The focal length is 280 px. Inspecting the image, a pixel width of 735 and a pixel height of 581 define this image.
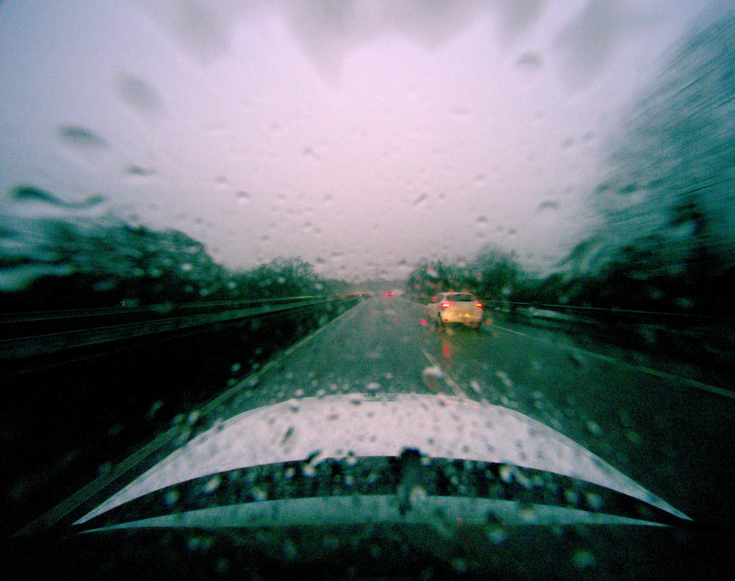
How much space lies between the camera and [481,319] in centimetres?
999

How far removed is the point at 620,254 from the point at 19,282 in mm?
33365

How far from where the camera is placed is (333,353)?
6915 mm

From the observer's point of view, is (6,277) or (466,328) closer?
(466,328)

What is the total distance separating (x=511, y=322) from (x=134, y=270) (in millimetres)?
29435

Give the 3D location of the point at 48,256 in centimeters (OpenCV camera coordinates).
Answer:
(-2091, -204, 1772)

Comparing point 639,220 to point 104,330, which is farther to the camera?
point 639,220

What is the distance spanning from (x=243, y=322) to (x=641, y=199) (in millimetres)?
17350

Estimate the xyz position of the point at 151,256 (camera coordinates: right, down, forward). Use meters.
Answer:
(-19.06, -2.71, 23.74)

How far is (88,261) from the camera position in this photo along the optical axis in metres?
19.3

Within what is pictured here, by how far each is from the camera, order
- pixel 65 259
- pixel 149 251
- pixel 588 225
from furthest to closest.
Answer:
1. pixel 149 251
2. pixel 65 259
3. pixel 588 225

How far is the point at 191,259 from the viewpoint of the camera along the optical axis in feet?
97.2

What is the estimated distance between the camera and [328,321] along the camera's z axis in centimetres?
1418

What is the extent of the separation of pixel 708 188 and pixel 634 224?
265 centimetres

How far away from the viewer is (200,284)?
1274 inches

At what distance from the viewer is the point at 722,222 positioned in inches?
461

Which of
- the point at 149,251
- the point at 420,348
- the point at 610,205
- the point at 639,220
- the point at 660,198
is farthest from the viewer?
the point at 149,251

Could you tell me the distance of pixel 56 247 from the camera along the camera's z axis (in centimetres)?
1773

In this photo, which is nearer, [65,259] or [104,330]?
[104,330]

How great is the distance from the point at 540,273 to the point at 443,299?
25.1m

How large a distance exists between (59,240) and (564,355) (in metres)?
29.6

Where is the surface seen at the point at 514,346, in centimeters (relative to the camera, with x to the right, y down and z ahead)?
(375, 151, 728)

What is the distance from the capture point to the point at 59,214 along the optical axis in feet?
68.3
